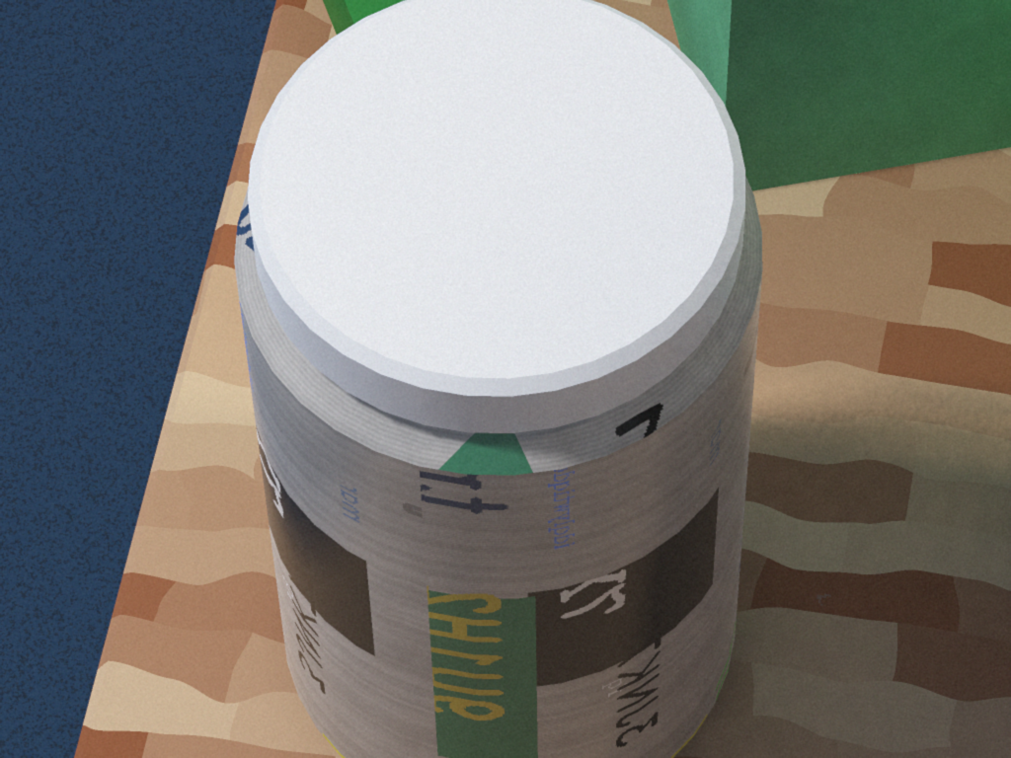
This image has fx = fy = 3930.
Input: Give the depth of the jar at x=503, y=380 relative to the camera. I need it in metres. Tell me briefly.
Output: I'd estimate 0.597 m.
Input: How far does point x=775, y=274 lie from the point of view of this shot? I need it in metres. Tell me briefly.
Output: Maybe 0.787 m.
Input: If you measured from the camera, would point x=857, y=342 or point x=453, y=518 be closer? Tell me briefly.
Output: Point x=453, y=518 is closest.
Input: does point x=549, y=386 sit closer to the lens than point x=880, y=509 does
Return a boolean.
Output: True
